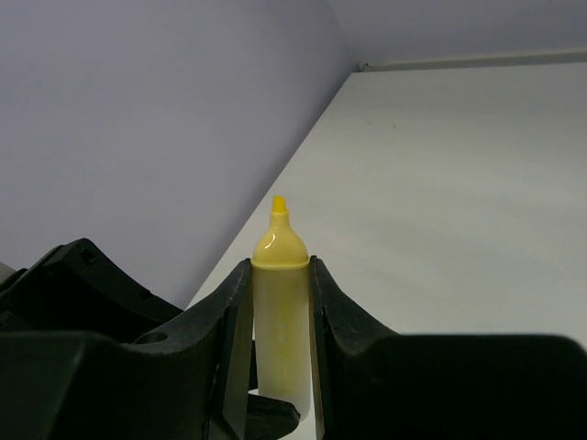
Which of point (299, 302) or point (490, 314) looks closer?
point (299, 302)

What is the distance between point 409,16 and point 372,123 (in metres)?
0.19

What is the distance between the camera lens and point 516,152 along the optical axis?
1.509 feet

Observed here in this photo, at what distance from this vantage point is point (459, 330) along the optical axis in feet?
1.26

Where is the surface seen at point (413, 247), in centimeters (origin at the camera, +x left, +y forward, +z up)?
(-15.2, 46.7, -3.2)

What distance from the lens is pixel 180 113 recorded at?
0.56 metres

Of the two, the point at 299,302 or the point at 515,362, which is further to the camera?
the point at 299,302

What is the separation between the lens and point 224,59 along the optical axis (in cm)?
58.3

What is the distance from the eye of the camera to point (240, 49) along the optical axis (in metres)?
0.60

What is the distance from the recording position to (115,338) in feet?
0.55

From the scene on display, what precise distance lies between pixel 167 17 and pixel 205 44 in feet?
0.21

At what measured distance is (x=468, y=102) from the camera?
1.803 ft

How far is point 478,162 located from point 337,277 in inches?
9.64

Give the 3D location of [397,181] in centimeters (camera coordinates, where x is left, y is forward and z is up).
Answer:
(-15.3, 54.1, 6.1)

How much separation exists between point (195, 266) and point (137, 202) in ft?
0.54

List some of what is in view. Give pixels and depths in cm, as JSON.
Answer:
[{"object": "yellow highlighter", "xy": [280, 322], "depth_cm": 14.4}]

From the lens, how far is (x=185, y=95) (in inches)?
22.12

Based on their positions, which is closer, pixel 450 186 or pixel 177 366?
pixel 177 366
